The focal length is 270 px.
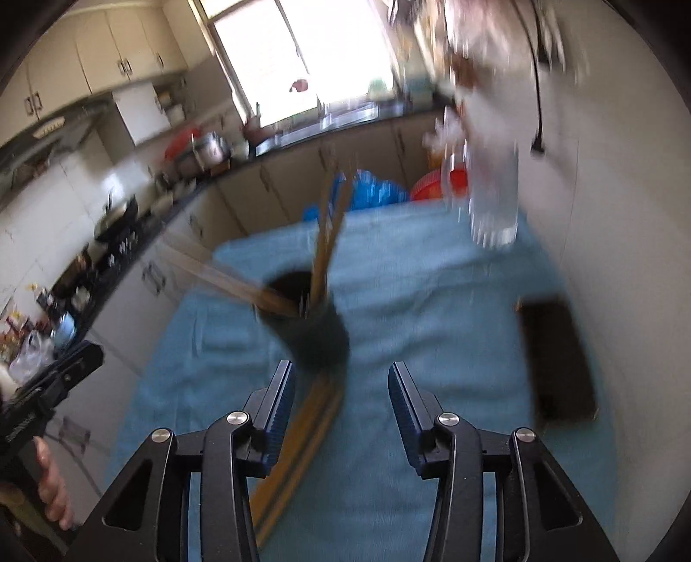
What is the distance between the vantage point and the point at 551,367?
0.675ft

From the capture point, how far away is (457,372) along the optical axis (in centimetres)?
25.3

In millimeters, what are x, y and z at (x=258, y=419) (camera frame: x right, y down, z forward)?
(-26, 39, 76)

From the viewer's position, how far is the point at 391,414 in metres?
0.247

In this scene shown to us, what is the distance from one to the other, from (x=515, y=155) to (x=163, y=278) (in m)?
1.327

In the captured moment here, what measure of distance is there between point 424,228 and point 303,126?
1543 millimetres

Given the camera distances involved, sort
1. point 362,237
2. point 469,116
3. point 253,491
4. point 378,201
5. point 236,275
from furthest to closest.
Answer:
point 469,116
point 378,201
point 236,275
point 362,237
point 253,491

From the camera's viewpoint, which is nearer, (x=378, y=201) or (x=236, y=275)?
(x=236, y=275)

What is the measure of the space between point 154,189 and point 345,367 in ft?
6.436

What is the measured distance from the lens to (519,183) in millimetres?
567

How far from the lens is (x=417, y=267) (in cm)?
37.8

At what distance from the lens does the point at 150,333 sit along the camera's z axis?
3.104 feet

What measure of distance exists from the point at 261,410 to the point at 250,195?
162.9 centimetres

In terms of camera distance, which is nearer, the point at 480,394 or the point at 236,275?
the point at 480,394

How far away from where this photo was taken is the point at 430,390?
251 millimetres

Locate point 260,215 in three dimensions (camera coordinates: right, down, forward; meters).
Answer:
(-0.510, -0.527, 1.577)

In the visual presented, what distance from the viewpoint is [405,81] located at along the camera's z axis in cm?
117.7
